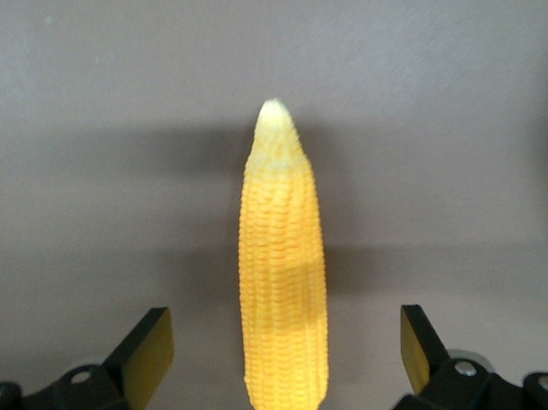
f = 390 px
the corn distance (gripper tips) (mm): 32
